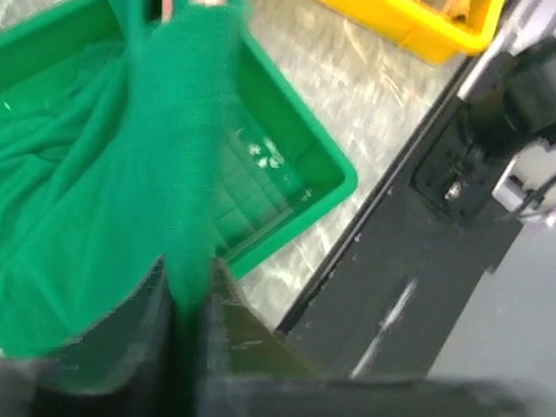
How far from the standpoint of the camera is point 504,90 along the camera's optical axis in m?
0.500

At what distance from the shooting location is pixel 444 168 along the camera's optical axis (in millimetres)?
535

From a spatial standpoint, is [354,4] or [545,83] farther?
[354,4]

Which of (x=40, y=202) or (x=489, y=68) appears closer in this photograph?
(x=40, y=202)

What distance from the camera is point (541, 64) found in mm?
440

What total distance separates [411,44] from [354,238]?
0.680ft

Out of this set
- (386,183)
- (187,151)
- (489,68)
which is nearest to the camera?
(187,151)

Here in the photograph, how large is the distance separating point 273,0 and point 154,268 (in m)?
0.461

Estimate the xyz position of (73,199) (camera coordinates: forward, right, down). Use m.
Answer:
(0.407, -0.156, -0.007)

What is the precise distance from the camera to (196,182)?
116mm

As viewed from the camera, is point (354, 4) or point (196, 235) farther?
point (354, 4)

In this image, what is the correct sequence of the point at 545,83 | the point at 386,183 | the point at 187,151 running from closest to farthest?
the point at 187,151, the point at 545,83, the point at 386,183

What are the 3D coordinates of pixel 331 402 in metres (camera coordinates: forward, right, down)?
(0.033, 0.003, 0.011)

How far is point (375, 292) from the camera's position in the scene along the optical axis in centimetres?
48.6

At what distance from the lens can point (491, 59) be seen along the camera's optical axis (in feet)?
1.962

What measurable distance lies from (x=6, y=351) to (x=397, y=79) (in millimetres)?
428

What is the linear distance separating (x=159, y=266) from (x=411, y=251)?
1.337 feet

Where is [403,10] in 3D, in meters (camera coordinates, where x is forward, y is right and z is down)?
(0.507, 0.111, -0.178)

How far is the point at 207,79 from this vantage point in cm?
11.4

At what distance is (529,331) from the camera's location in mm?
526

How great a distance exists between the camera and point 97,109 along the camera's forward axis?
43.0 centimetres

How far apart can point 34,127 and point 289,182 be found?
218 millimetres

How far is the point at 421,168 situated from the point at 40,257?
0.345 metres
